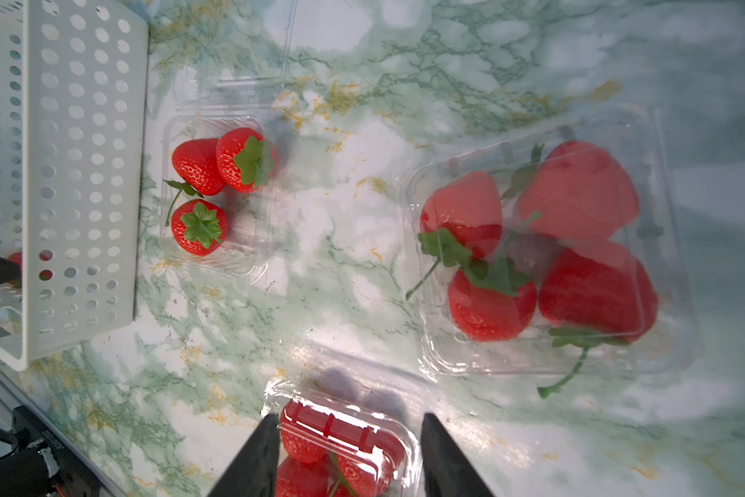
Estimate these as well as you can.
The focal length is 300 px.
**Question:** State whether the container located at column 575, row 210 appears left or right of the gripper.
**Answer:** right

**Question:** Measure how far the white perforated plastic basket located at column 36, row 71 sits above or below the gripper's centerline in the wrist view. Round it. Write numbers in words.
**Answer:** up by four inches

**Question:** how much further does the gripper need to advance to be level with the white perforated plastic basket
Round it. Write numbers in words.
**Answer:** six inches

**Question:** how far ahead of the gripper tips is the container located at column 575, row 210 along its axis
Round it. Write numbers in words.
**Answer:** two inches

**Question:** Should the arm shift up or down, in the image from its camera, to be aimed at the container located at column 575, row 210?
**Answer:** up

